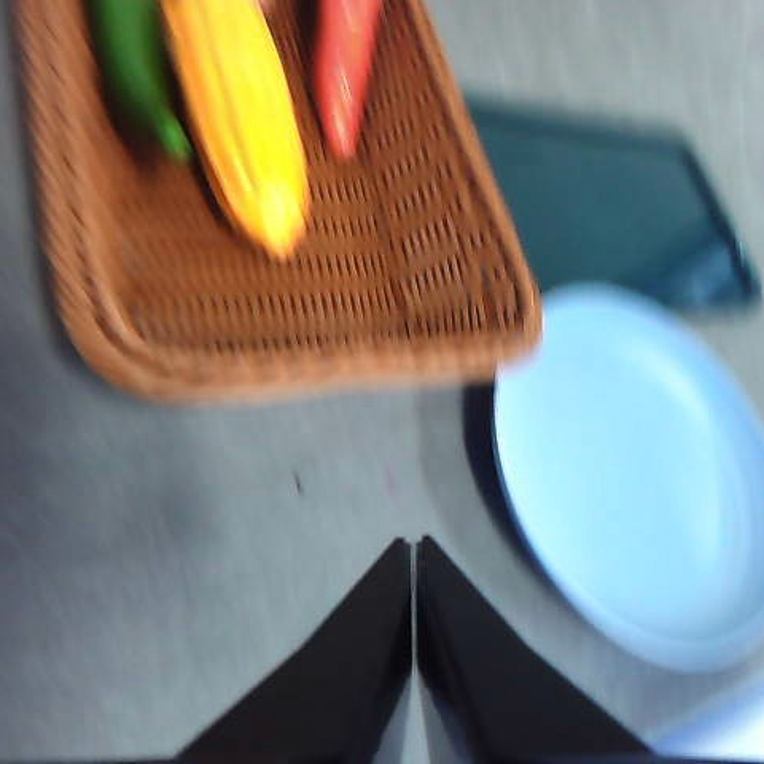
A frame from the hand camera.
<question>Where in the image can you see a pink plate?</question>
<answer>I can't answer that: there isn't a pink plate in the photo.</answer>
<question>Quick one: gripper-relative move to the basket near [293, 271], all three components? Answer in a sentence.</question>
<answer>In gripper coordinates, the offset from the fingertips to the basket near [293, 271] is 2.3 inches to the left, 0.1 inches up and 9.0 inches forward.</answer>
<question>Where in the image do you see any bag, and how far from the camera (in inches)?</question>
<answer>I'd need a view that shows the bag, and this one doesn't.</answer>
<question>How far is it from the fingertips to the green vegetable? Answer in a sentence.</question>
<answer>The distance separating the green vegetable from the fingertips is 10.8 inches.</answer>
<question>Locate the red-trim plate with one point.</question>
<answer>I don't see the red-trim plate anywhere in the frame.</answer>
<question>For alignment with the plate near [642, 479], what lateral step should the arm take? Answer in a sentence.</question>
<answer>I need to move sideways to line up with the plate near [642, 479], and the move is 5.0 inches to the right.</answer>
